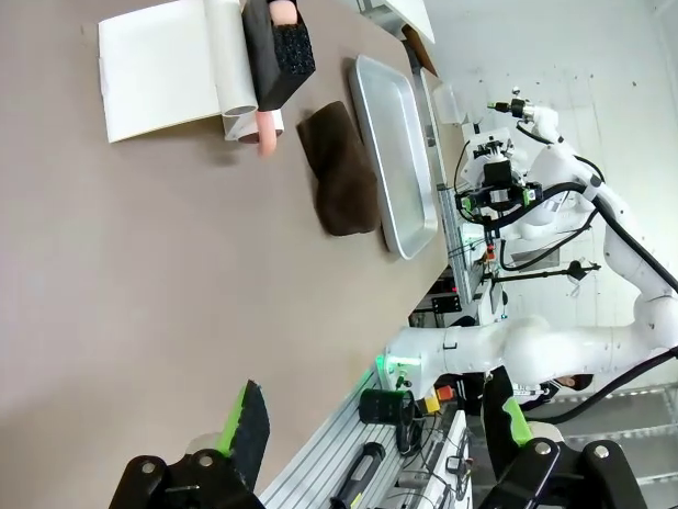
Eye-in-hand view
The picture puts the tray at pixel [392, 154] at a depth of 29 in.
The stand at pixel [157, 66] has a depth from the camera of 10 in.
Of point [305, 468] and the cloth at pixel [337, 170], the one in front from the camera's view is the cloth at pixel [337, 170].
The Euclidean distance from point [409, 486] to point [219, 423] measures 32 in.
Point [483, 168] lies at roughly 27 in from the camera.
